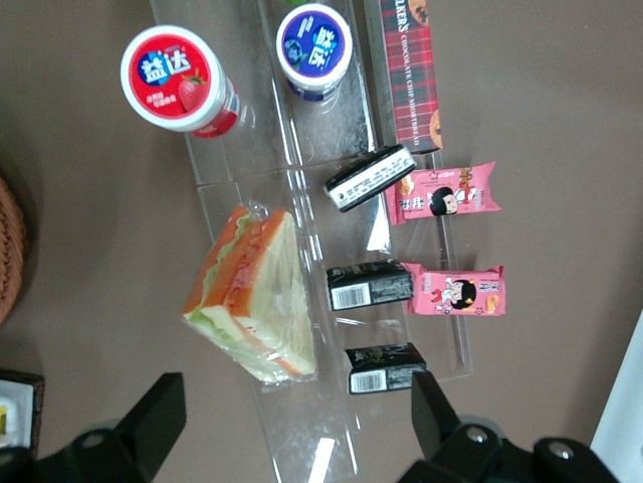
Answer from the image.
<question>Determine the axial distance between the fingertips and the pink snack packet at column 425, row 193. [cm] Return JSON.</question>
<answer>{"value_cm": 25.8}</answer>
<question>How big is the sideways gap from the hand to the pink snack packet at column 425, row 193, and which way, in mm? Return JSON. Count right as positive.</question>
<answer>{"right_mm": 111}</answer>
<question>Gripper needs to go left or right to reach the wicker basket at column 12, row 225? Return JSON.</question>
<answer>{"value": "left"}</answer>
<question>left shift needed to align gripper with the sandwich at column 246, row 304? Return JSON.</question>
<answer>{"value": true}</answer>
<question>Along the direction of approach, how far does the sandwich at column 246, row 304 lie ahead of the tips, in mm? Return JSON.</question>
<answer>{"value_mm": 57}</answer>
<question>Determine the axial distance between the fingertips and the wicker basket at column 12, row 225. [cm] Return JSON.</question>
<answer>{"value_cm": 24.0}</answer>
